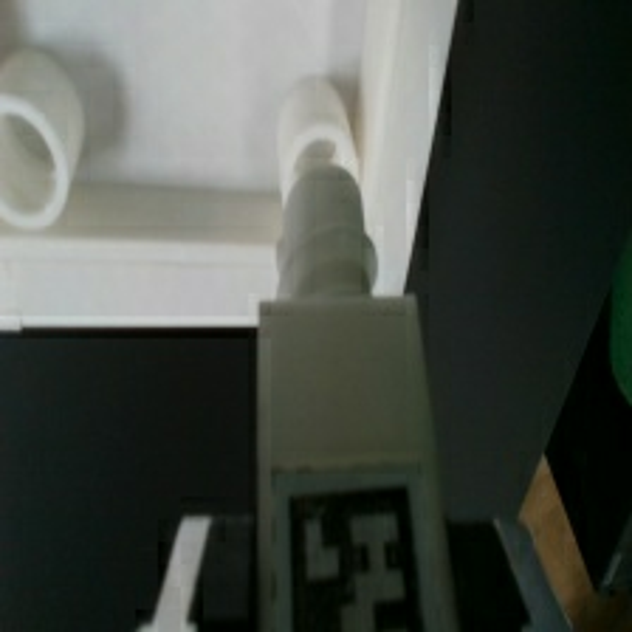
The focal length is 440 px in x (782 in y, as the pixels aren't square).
Q: From the camera, how far is the spot at pixel 520,387?
A: It's roughly 297 mm from the lens.
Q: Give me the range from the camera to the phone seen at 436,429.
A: This photo doesn't show any phone.
Q: Give me the depth of the spot at pixel 227,286.
A: The camera is 201 mm from the spot at pixel 227,286.
